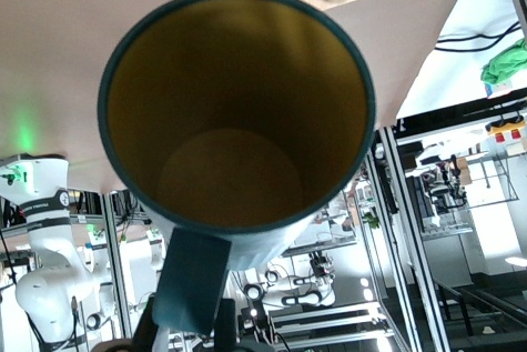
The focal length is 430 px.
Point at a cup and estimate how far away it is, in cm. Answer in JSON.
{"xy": [237, 109], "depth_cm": 18.1}
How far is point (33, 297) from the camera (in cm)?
100.8
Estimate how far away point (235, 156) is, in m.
0.193
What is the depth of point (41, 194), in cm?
111.7
